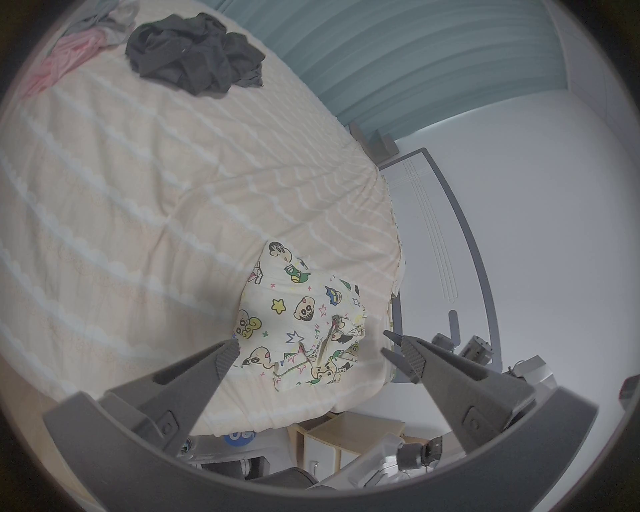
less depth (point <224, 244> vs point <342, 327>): Point <224, 244>
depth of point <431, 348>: 7.1 centimetres
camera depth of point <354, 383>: 40.8 centimetres
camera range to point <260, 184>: 33.1 centimetres
